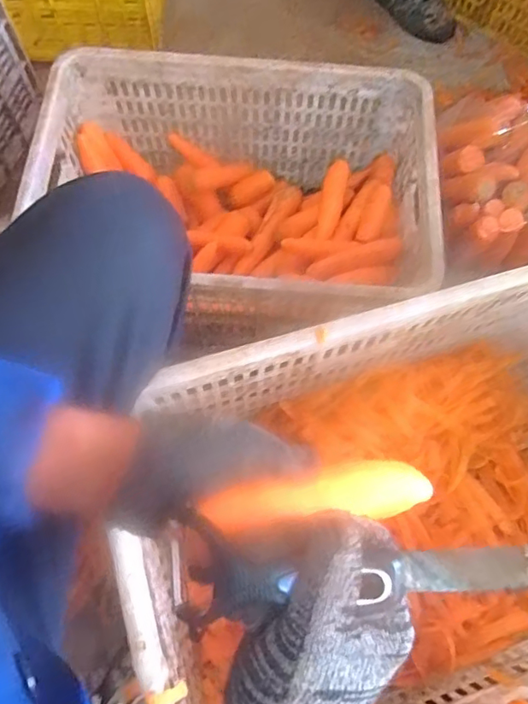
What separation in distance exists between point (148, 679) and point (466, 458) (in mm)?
499

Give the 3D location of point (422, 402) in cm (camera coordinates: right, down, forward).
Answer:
(22.3, 7.1, 74.7)

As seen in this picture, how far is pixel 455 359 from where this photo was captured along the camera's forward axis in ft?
2.603

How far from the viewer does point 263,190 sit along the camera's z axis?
92.4 cm

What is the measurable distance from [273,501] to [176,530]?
0.191 ft

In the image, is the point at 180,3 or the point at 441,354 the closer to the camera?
the point at 441,354

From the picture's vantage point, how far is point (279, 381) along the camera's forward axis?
656mm

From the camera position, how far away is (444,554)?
10.70 inches

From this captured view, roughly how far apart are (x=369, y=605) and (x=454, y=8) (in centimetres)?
125.3

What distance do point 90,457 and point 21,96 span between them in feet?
2.799

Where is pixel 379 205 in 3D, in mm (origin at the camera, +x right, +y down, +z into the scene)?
(170, -215, 775)

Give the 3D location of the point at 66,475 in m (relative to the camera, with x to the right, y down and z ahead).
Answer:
(-0.116, 0.072, 0.316)

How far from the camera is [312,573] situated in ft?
0.808

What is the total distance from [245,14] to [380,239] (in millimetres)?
672

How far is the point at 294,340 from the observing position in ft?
1.812

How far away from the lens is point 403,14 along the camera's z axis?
1.144 metres

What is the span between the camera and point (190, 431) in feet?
1.057

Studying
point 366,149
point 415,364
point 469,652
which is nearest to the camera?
point 469,652

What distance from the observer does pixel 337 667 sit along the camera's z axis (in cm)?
24.8

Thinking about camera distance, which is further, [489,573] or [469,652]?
[469,652]

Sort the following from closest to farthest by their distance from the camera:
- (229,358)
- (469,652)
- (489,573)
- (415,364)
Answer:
(489,573)
(229,358)
(469,652)
(415,364)

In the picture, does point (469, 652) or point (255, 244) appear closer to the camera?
point (469, 652)

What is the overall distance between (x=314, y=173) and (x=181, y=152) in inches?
9.19
